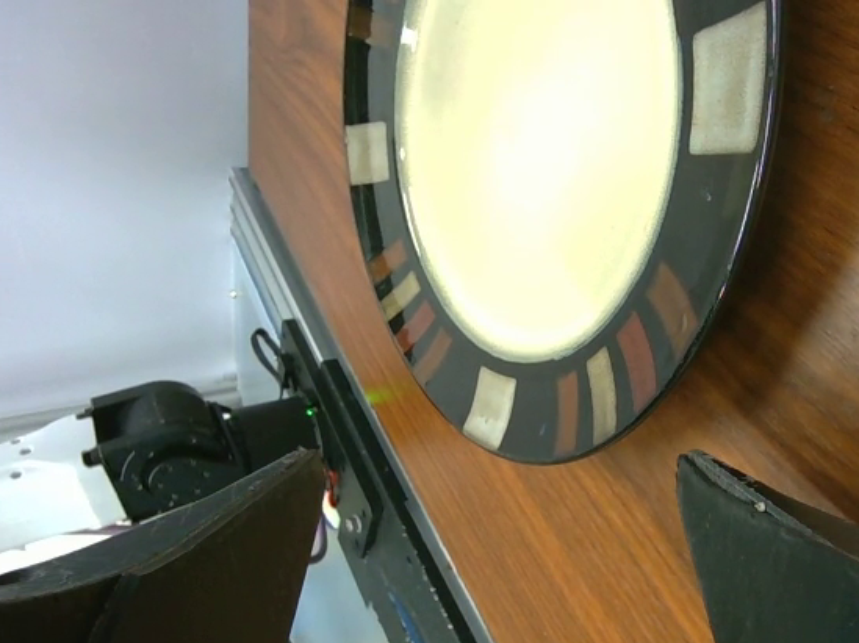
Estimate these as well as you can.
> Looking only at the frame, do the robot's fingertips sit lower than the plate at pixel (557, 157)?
Yes.
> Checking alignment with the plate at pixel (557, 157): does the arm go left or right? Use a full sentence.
For alignment with the plate at pixel (557, 157), the direction of travel is right.
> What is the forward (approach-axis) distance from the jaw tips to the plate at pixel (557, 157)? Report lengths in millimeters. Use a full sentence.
For the fingertips to be even with the plate at pixel (557, 157), the arm must advance 95 millimeters.
